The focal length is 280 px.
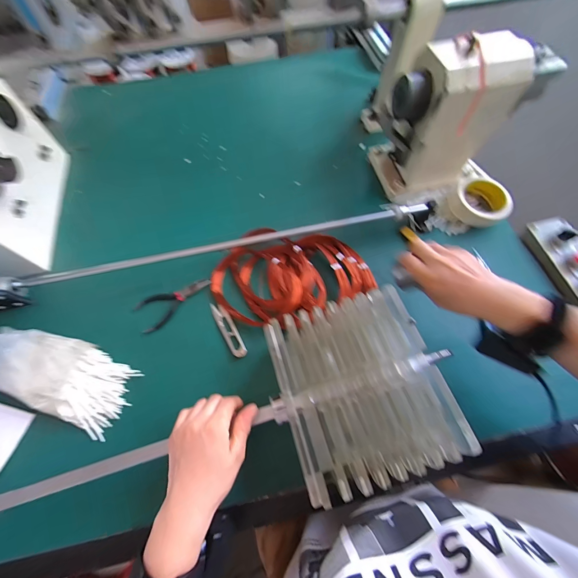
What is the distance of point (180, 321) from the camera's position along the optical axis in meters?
0.455

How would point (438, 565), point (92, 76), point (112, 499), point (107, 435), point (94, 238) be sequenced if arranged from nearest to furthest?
point (438, 565) < point (107, 435) < point (112, 499) < point (94, 238) < point (92, 76)

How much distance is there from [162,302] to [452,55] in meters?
0.566

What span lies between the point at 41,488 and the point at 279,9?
75.1cm

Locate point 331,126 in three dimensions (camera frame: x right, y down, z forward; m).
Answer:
(0.101, -0.387, 0.659)

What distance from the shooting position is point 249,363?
0.417 m

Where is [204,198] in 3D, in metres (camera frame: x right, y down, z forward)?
(-0.253, -0.272, 0.827)

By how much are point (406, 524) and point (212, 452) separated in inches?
7.62

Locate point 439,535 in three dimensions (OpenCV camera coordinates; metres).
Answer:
(0.127, 0.208, 0.233)

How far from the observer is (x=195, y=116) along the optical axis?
0.773 metres

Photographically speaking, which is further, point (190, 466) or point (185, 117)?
point (185, 117)

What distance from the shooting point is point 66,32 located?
82.8 centimetres

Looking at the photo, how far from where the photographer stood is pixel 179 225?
0.837m

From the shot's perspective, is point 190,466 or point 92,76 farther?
point 92,76

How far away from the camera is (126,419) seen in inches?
15.67

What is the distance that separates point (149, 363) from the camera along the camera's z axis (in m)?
0.430

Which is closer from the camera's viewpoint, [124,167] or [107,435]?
[107,435]

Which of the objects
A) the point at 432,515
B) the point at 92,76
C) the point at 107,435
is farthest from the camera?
the point at 92,76

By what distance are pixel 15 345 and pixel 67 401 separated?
0.412 feet

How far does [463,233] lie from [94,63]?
240.4 cm

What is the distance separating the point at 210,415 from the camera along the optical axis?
0.998 ft

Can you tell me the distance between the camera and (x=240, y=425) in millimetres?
305

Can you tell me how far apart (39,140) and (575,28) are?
1.198 metres
